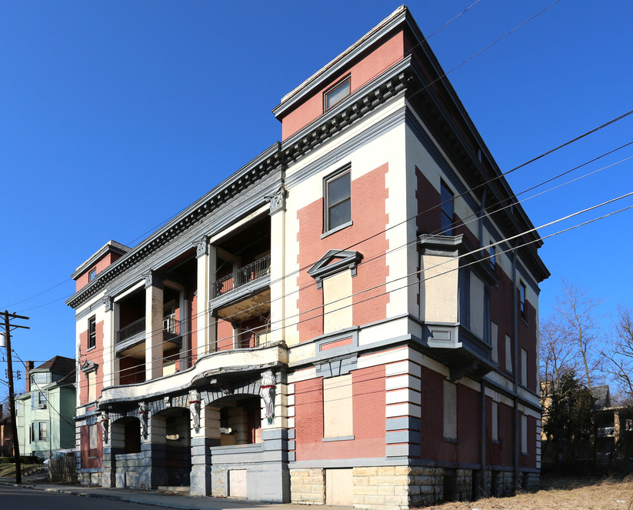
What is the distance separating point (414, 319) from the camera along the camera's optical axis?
60.2ft

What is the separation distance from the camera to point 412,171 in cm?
1943

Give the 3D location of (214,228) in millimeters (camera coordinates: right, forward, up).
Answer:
(-4919, 27437, 1307)

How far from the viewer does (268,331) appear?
26.6 meters

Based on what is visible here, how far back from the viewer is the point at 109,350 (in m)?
35.7

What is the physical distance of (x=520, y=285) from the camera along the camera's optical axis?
3324cm

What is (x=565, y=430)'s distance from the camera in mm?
47327

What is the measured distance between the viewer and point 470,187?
2528cm

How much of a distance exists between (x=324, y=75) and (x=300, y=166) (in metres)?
3.73

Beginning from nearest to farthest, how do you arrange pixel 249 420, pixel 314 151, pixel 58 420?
pixel 314 151
pixel 249 420
pixel 58 420

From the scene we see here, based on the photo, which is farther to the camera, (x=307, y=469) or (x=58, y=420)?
(x=58, y=420)

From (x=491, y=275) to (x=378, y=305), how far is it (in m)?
7.16

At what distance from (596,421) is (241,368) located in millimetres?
38696

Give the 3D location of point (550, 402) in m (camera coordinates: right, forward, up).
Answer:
(21.37, 51.93, -13.49)

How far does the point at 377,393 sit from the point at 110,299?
934 inches

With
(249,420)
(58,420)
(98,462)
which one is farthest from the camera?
(58,420)

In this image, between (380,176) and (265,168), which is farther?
(265,168)

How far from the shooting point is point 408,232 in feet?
61.1

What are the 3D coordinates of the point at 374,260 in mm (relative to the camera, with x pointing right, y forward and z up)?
(1995, 19359, -182)

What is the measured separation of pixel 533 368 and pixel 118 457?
24769 millimetres

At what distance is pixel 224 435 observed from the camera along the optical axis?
92.3 ft

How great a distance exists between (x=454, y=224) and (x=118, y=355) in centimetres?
2319

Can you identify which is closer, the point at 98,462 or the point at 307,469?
the point at 307,469
